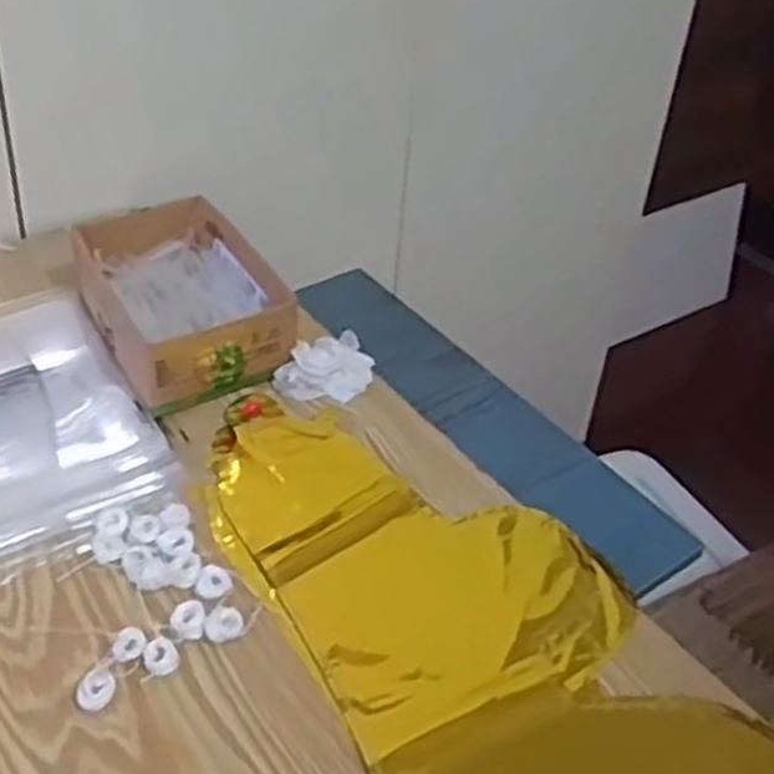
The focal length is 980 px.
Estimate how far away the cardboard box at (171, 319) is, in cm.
78.9
